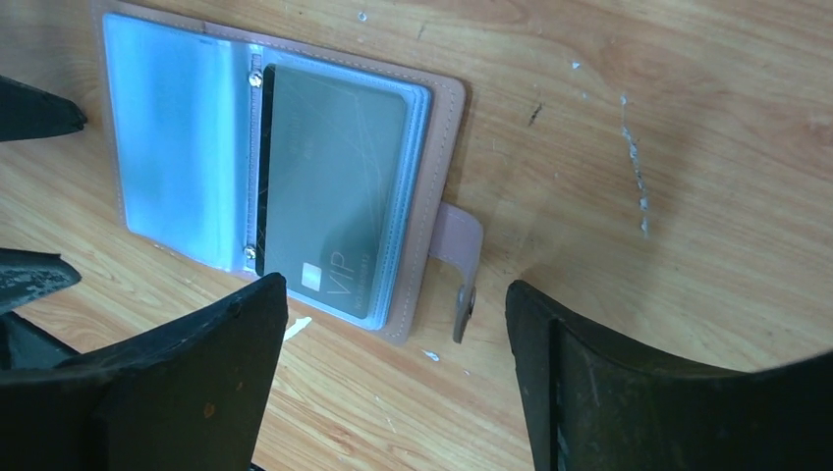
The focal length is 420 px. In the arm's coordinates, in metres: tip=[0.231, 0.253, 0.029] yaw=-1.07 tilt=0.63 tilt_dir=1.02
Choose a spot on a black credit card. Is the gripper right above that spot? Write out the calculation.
Black credit card: pixel (334, 187)
Going straight down, the gripper lands at: (411, 266)
Gap right in the picture ≈ -0.025 m
Gap up in the picture ≈ 0.032 m
Picture right, in the arm's axes = (cos(yaw), sin(yaw)) = (cos(-1.07), sin(-1.07)) = (0.480, -0.877)
Picture up, in the arm's axes = (-sin(yaw), cos(yaw)) = (0.877, 0.480)
Move = gap right × picture right + gap up × picture up = -0.025 × (0.480, -0.877) + 0.032 × (0.877, 0.480) = (0.016, 0.037) m
New position = tip + move = (0.231, 0.253) + (0.016, 0.037) = (0.247, 0.290) m
Length of the move = √(0.016² + 0.037²) = 0.040 m
Lined up (within 0.02 m)? 0.040 ≥ 0.02, so no
